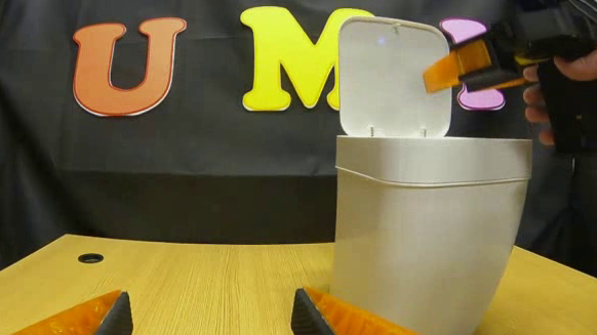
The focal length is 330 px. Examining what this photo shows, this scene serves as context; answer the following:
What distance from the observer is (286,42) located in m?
0.702

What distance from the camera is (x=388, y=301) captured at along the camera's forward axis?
282mm

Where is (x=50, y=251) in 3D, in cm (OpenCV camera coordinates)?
(-47.3, 19.7, 48.8)

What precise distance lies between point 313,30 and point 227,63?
22.4 cm

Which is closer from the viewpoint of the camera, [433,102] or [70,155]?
[433,102]

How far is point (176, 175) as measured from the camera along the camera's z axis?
65.8 cm

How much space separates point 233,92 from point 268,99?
0.078 meters

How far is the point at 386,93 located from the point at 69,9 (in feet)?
2.546

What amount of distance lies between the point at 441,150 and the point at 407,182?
0.134 ft

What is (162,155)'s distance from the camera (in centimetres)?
65.3

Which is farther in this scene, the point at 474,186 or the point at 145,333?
the point at 145,333

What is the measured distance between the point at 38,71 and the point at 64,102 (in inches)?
4.72

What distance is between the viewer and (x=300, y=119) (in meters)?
0.710

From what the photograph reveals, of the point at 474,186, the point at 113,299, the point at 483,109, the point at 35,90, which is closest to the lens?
the point at 113,299

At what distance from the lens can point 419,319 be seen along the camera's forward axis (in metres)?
0.280

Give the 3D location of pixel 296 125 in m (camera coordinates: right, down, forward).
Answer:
(-0.001, -0.103, 0.708)

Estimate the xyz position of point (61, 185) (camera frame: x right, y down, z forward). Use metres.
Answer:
(-0.538, 0.052, 0.607)

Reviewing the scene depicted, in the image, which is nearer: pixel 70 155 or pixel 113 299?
pixel 113 299

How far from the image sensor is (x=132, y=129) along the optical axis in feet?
2.095

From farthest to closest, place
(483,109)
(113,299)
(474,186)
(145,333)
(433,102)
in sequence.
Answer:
(483,109), (433,102), (145,333), (474,186), (113,299)

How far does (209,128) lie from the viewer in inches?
26.49

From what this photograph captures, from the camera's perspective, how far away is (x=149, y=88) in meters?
0.649

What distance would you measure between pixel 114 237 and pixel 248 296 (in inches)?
15.35
